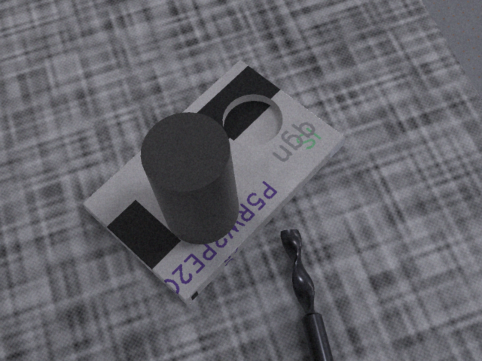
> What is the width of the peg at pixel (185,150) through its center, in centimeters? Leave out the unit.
3.9
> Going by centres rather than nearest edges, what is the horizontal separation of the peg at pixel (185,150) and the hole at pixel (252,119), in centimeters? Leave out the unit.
6.0
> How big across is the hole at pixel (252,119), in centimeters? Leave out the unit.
3.3
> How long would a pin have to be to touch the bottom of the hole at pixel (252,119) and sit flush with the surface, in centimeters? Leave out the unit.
0.7
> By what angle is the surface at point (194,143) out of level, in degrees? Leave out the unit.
0
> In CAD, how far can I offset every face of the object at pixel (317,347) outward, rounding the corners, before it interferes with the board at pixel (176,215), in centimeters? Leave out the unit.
1.0
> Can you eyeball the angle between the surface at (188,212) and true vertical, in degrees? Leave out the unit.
0
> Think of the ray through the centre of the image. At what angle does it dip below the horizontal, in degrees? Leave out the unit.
64
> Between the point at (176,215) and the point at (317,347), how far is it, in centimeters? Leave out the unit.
9.0
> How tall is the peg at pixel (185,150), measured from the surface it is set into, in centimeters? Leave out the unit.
6.4
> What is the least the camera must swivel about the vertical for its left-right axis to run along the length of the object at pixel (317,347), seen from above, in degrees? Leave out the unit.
78
